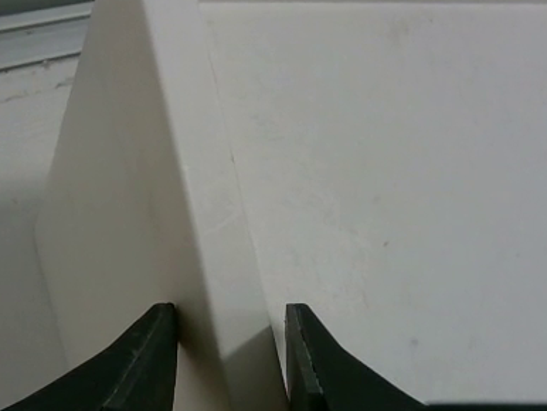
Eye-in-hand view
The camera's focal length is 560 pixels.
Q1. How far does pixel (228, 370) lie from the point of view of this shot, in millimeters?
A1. Close to 113 mm.

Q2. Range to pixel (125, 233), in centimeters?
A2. Pixel (125, 233) sits about 15.7 cm away.

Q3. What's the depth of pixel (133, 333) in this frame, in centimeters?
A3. 11.7 cm or so.

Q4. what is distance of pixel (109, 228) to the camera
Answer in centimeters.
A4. Roughly 17.1 cm.

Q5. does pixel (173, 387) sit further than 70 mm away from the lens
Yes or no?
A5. Yes

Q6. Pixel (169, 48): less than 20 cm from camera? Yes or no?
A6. Yes

